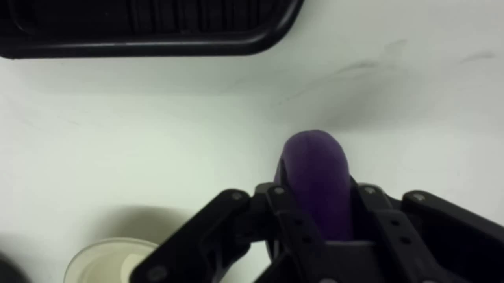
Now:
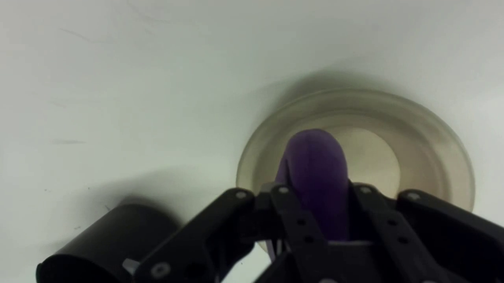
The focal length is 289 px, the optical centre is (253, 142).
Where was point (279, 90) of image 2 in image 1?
[119, 208]
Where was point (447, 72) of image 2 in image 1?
hidden
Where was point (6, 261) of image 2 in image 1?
out of view
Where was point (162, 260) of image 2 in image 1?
on the gripper
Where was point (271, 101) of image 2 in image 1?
[112, 213]
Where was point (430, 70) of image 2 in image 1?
hidden
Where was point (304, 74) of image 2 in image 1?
[140, 204]
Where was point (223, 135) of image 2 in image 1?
[70, 225]
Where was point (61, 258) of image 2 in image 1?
out of view
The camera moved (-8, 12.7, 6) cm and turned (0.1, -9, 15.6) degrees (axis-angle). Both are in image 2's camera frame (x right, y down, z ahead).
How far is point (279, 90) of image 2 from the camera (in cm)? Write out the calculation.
Match in image 1: (119, 208)
Lens distortion: small
Corrected for the turn = (119, 208) rotated by (-0.1, 9, -15.6) degrees = (191, 231)
Parallax in y = 231 − 90 = 141 px
Pixels from centre = 231 − 142 = 89 px
Depth = (focal length × move down − pixels from centre × move ahead) ÷ parallax = (289 × 12.7 − 89 × 6) ÷ 141 = (3670.3 − 534) ÷ 141 = 3136.3 ÷ 141 = 22.2 cm
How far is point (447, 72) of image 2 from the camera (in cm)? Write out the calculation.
Match in image 1: hidden, so can't triangulate
Depth by eye ≈ 19.4 cm
